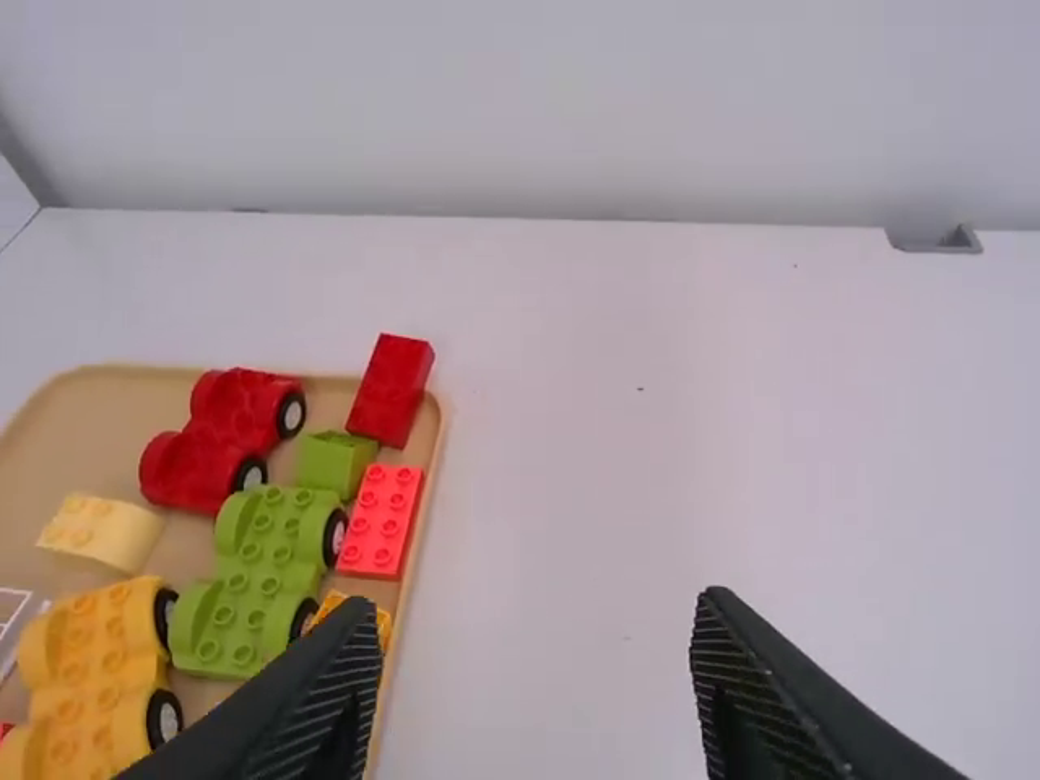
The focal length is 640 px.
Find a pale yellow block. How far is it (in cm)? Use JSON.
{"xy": [103, 530], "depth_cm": 32.2}
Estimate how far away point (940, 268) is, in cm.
46.2
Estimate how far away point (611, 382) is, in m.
0.400
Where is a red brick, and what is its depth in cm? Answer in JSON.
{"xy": [392, 392], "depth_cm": 36.3}
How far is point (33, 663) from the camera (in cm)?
27.4
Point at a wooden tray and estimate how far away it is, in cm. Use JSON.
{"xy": [57, 441], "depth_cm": 38.3}
